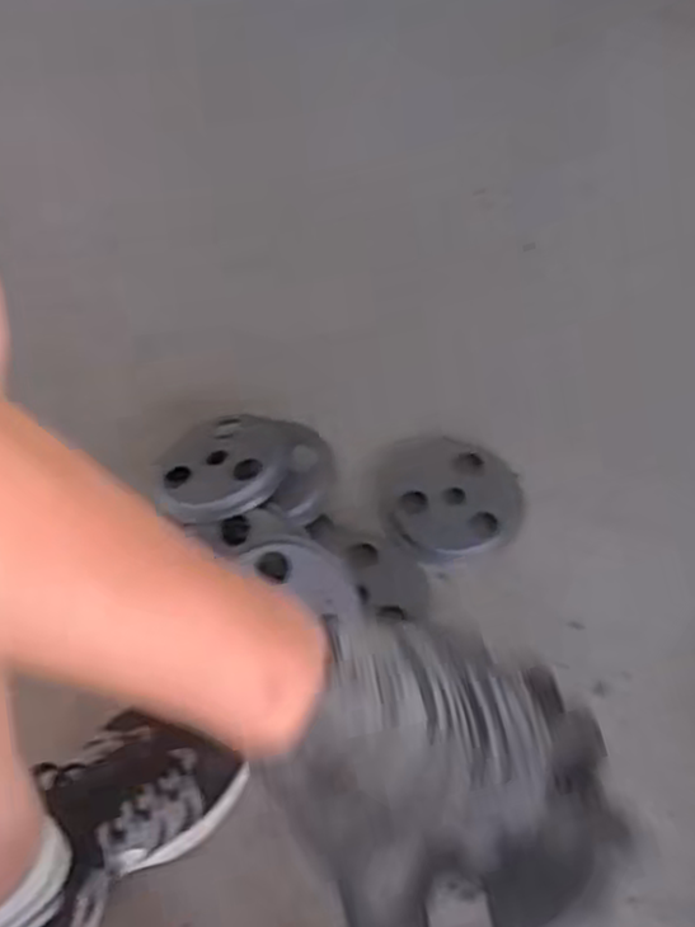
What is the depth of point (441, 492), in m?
0.822
